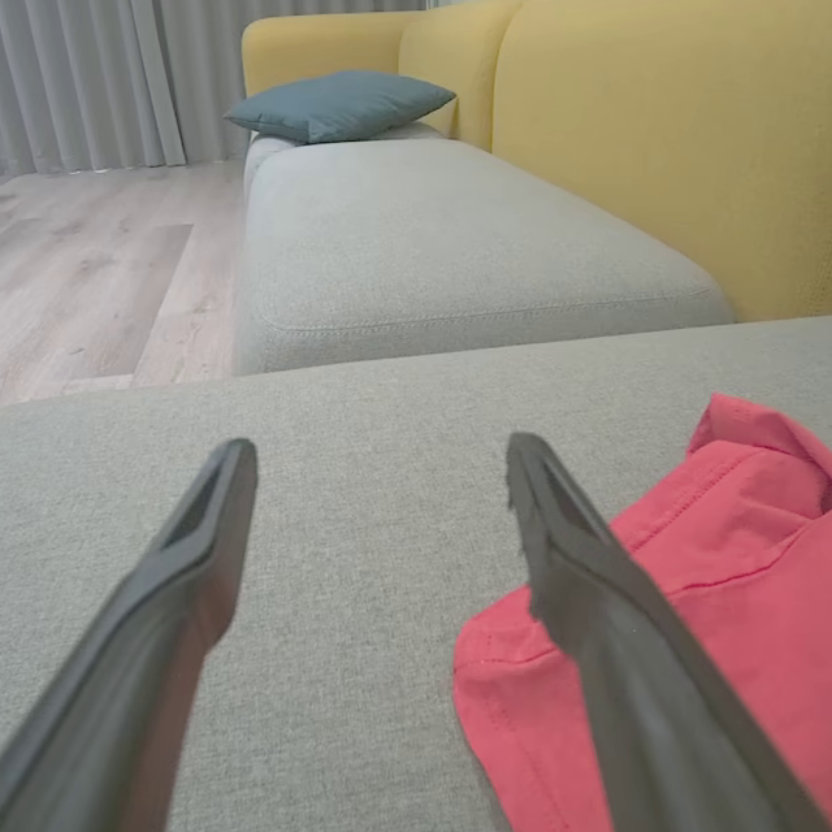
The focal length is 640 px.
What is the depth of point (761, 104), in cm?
69.6
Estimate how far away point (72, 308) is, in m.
1.658
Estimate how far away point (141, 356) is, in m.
1.386
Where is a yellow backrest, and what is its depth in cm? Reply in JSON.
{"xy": [814, 104], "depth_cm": 62.6}
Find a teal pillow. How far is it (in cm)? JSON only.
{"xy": [334, 108], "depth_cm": 162.4}
